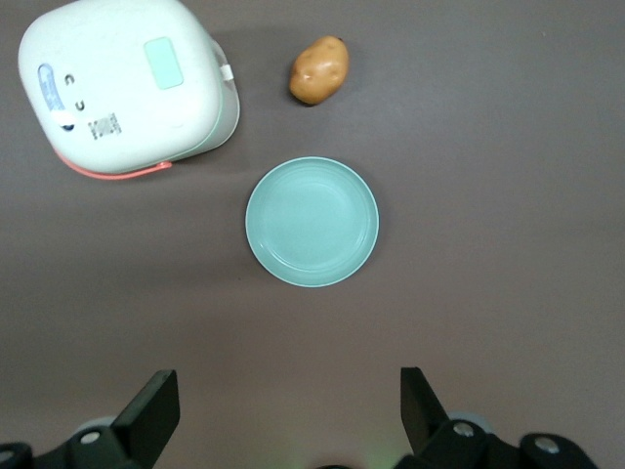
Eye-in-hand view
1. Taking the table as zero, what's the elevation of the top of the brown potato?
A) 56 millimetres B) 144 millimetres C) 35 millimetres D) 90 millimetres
A)
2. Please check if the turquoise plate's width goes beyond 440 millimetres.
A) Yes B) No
B)
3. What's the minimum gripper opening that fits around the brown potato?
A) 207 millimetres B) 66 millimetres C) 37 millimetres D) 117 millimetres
B)
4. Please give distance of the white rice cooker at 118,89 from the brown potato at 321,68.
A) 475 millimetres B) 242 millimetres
B)
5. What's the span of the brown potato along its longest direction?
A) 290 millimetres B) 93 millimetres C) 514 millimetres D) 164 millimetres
B)
